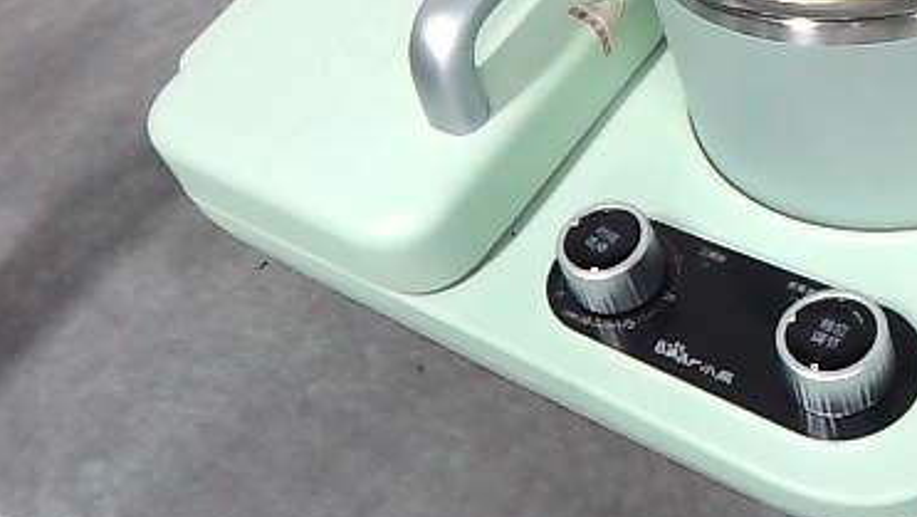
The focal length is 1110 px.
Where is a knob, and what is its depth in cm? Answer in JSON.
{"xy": [831, 337], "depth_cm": 32.4}
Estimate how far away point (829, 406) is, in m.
0.324
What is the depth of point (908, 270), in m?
0.351
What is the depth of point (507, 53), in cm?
38.9
